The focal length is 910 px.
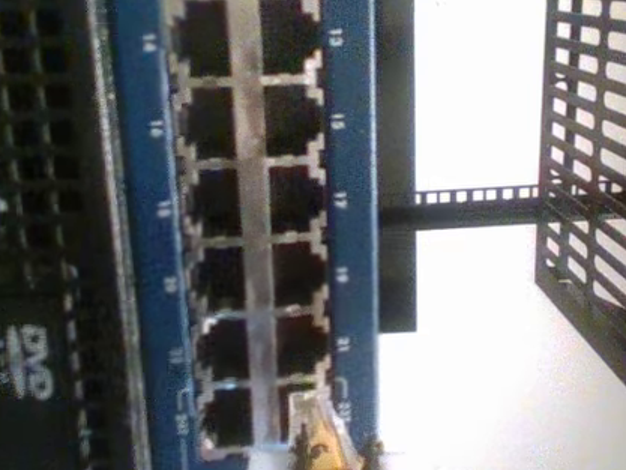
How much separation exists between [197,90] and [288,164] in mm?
20

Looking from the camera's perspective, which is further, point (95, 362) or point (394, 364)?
point (394, 364)

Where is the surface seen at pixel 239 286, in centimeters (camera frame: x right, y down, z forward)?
(-1.3, 0.9, 16.8)

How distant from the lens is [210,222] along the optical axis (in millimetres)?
165

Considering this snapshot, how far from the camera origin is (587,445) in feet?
11.509

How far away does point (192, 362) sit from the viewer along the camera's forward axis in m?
0.170

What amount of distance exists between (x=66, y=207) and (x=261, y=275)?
0.036 metres

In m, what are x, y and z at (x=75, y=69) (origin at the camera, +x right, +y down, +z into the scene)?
(-0.037, -0.025, 0.145)

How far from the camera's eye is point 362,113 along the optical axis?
0.159m

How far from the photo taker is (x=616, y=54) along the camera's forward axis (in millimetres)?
450

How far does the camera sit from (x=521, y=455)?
11.437ft

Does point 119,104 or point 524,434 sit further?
point 524,434

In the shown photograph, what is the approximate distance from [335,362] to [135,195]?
0.158 feet

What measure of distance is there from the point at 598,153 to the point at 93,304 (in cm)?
38.3

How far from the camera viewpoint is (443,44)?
9.220 ft

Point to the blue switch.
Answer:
(141,141)

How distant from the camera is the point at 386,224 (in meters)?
0.882

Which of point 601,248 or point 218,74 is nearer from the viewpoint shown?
point 218,74
